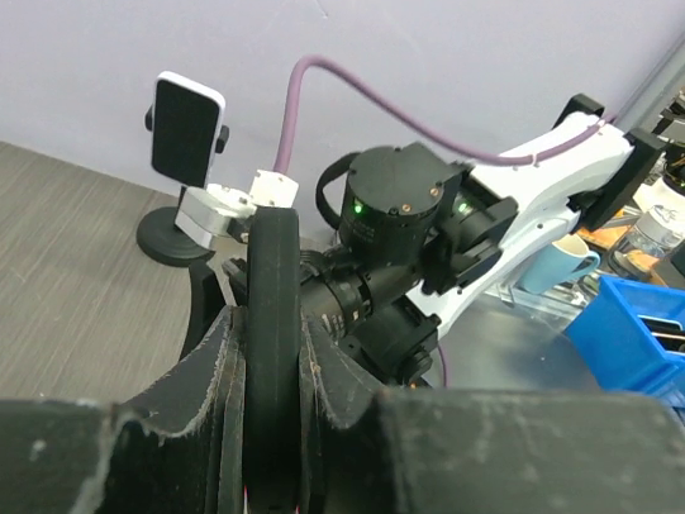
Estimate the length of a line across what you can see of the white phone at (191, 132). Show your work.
True size ≈ 8.4 cm
Edge pixels: (146, 120), (217, 140)
Apparent size = √((217 − 146)² + (140 − 120)²) = 74 px
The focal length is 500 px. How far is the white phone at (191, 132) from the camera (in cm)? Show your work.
Depth = focal length × true size / apparent size = 500 × 8.4 / 74 = 56.8 cm
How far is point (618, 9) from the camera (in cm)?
58.9
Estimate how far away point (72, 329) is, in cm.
54.9
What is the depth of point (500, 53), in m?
0.633
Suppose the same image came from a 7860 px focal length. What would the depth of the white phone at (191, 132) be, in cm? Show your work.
Depth = focal length × true size / apparent size = 7860 × 8.4 / 74 = 892.2 cm
